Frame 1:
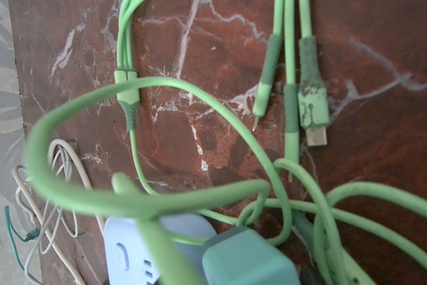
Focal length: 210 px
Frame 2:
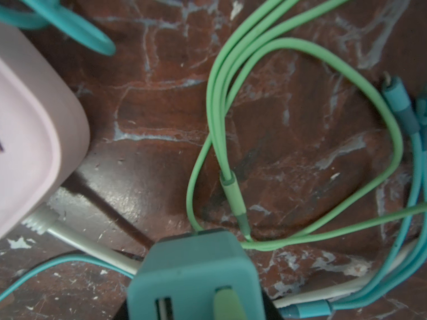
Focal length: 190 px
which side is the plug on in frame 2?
right
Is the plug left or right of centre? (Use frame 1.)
right
